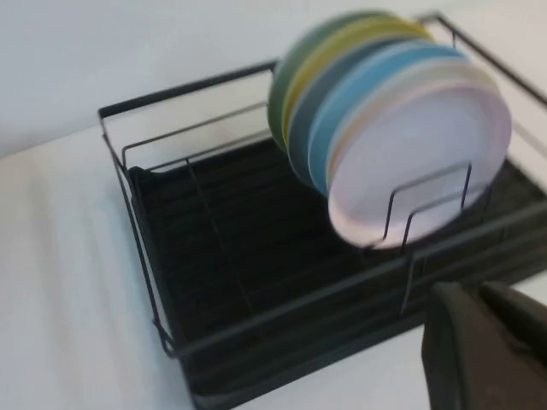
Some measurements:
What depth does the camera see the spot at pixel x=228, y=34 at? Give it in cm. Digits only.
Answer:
67.9
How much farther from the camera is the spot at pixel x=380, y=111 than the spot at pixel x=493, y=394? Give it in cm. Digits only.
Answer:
33.5
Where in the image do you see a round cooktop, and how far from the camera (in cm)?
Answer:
round cooktop not visible
